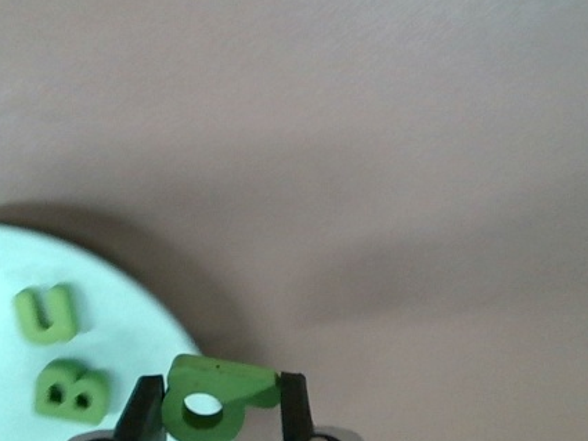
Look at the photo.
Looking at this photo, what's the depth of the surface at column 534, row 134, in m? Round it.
0.21
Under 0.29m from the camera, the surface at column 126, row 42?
Yep.
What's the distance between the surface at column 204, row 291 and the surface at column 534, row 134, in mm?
145
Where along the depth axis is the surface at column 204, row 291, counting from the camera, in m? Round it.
0.23
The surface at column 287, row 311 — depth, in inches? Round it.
9
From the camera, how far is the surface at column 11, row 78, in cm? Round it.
20
